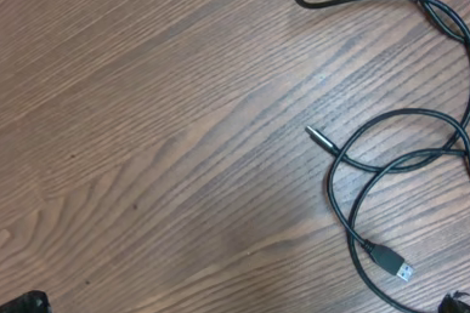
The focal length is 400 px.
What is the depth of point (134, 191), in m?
0.36
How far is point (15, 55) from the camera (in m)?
0.38
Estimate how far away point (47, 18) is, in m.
0.38
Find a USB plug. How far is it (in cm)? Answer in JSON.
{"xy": [386, 259], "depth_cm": 32.0}
